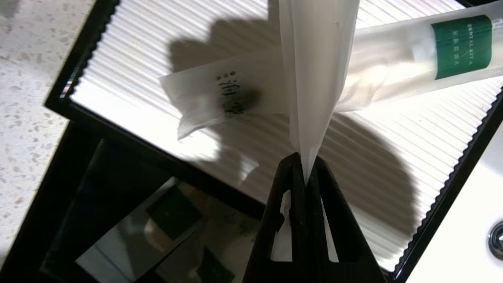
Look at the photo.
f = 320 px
Looking at the green label located at [463, 33], how wide is it? Answer in a sentence.
Answer: I'd say 0.029 meters.
If I'm looking through this camera, how far away is the green label located at [463, 33]? Tell me briefly.
Answer: Roughly 0.171 meters.
